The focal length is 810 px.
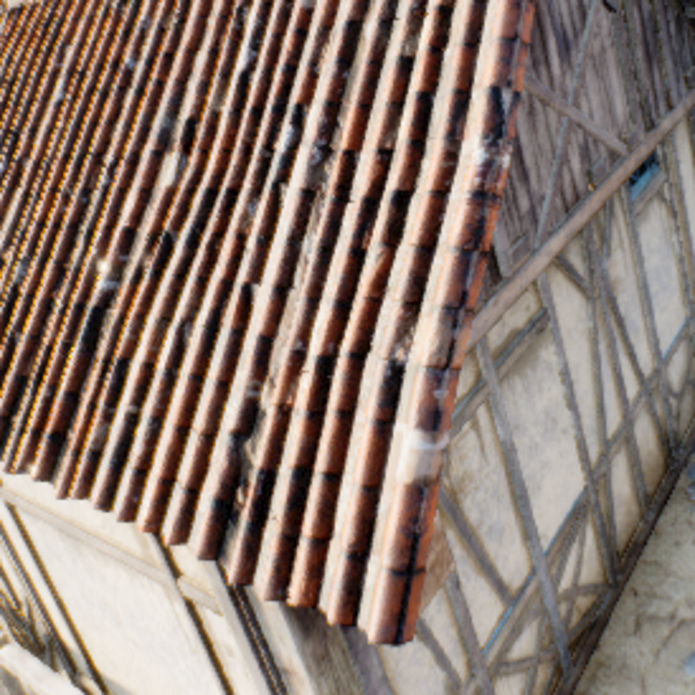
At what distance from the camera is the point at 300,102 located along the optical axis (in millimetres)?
3753

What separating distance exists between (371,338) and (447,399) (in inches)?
16.4

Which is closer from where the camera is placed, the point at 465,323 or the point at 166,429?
the point at 465,323

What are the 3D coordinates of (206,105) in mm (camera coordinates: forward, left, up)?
(4346, 774, 1352)

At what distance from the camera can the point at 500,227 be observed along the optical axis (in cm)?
424

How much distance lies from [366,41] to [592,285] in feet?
9.23

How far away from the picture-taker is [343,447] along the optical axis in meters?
3.18

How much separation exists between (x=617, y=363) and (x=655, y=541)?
1584 mm

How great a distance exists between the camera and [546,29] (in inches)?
175

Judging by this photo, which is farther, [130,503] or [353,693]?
[353,693]

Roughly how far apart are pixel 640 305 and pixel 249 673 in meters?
3.98

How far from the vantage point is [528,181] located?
4.47m

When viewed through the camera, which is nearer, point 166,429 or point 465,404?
point 166,429

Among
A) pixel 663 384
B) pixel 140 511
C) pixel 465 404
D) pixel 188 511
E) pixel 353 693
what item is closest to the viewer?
pixel 188 511

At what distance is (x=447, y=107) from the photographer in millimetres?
3142

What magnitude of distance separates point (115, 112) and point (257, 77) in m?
1.30

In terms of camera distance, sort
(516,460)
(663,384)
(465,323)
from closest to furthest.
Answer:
(465,323)
(516,460)
(663,384)

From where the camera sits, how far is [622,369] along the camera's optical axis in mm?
6262

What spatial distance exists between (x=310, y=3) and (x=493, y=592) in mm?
3531

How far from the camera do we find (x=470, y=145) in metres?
3.10

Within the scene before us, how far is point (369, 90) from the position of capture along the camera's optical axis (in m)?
3.52

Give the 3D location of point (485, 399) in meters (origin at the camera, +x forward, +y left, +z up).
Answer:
(4.86, -0.82, -0.26)

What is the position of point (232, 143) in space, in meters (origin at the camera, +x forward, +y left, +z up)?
(4.06, 0.59, 1.06)
